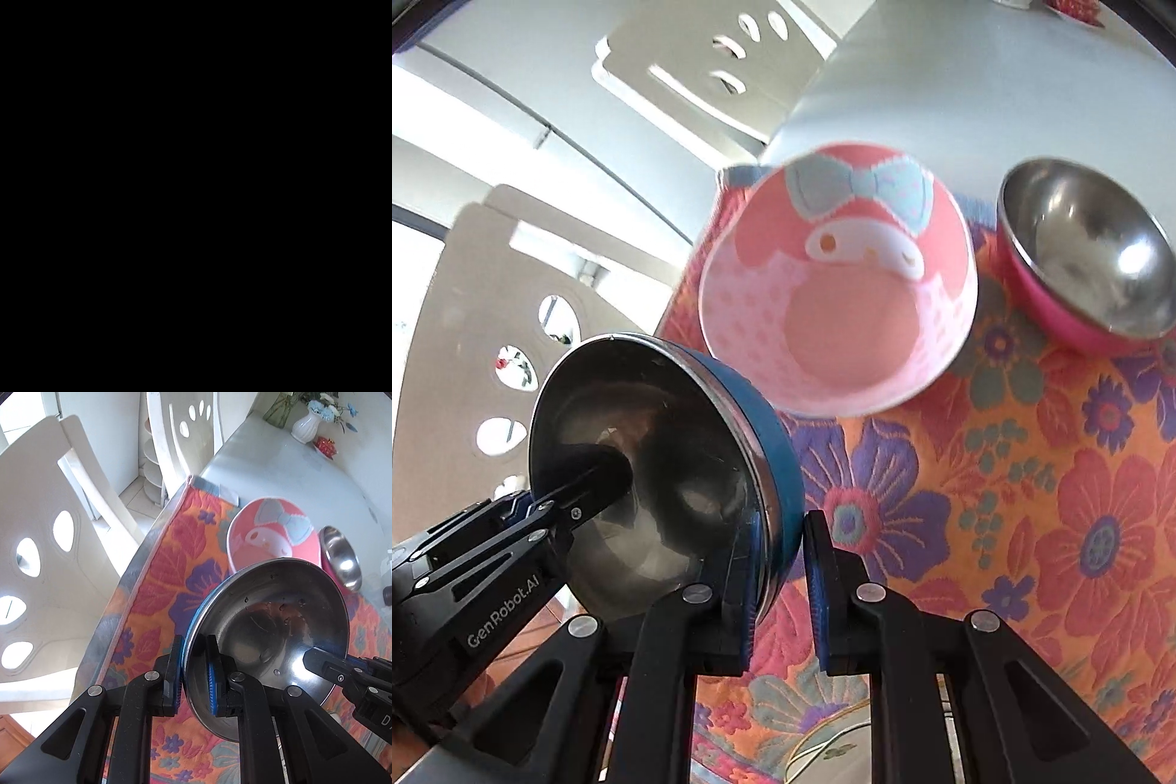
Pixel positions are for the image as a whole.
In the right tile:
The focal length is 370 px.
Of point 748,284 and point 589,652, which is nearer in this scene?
point 589,652

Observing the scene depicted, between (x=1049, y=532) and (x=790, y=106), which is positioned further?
(x=790, y=106)

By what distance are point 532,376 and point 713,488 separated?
229 millimetres

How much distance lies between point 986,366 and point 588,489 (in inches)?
8.72

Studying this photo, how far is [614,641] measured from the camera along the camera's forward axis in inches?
2.35

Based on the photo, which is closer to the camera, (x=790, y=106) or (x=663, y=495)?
(x=663, y=495)

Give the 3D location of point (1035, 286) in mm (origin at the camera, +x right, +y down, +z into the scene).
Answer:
(134, -59, 161)

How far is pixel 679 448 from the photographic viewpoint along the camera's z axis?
163mm

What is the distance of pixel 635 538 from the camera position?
0.523ft

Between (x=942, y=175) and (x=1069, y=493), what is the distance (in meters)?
0.212

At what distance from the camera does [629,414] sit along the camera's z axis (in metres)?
0.157

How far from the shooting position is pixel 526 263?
0.242 m

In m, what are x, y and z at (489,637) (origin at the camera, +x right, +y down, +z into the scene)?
(-0.085, 0.068, 0.063)

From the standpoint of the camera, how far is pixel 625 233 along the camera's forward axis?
0.808 meters

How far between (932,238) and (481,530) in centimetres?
26.2

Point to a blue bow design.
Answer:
(863, 183)

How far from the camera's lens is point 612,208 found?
73.4cm

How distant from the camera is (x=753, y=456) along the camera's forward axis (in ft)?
0.323
